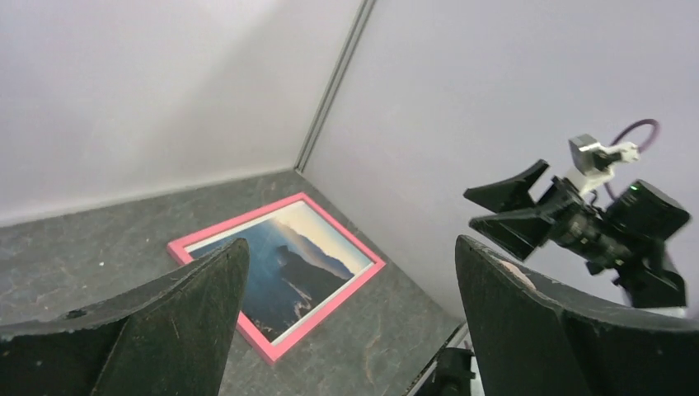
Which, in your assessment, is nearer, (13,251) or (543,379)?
(543,379)

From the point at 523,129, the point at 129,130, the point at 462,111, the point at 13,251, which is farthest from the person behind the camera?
the point at 462,111

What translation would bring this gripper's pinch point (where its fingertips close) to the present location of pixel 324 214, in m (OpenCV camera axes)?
(-0.090, 0.028, 0.918)

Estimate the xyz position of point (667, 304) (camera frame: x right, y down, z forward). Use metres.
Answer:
(0.385, 0.129, 0.436)

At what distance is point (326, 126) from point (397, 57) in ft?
1.06

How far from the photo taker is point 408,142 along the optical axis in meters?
0.99

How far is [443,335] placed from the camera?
0.90 metres

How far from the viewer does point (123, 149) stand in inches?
29.81

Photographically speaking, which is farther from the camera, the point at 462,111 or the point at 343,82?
the point at 343,82

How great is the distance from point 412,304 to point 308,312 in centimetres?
30.1

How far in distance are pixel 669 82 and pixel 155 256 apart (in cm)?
104.1

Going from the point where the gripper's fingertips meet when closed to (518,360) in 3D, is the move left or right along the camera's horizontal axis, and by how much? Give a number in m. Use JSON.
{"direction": "right", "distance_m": 0.044}

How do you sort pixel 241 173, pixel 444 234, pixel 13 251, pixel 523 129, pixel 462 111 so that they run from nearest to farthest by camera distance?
pixel 13 251 → pixel 523 129 → pixel 462 111 → pixel 444 234 → pixel 241 173

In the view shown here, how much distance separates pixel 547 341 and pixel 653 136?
80.7 centimetres

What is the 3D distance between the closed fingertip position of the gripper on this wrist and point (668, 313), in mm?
501

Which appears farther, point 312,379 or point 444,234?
point 444,234

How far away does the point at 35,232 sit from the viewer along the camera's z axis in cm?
66.1

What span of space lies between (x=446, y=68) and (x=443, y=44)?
56 millimetres

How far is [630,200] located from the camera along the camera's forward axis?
1.404 ft

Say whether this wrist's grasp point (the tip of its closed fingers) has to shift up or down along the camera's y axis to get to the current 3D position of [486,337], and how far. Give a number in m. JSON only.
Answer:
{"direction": "down", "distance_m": 0.025}

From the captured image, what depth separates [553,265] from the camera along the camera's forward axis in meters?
0.83

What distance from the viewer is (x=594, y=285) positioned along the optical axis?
786mm

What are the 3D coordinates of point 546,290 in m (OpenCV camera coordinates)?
(0.047, 0.023, 0.087)

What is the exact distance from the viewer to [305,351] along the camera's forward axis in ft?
2.33

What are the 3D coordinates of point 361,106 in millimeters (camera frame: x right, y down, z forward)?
(18, -274, 1058)

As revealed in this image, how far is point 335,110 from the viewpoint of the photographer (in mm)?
1119

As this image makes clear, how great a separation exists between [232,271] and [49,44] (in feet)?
2.22
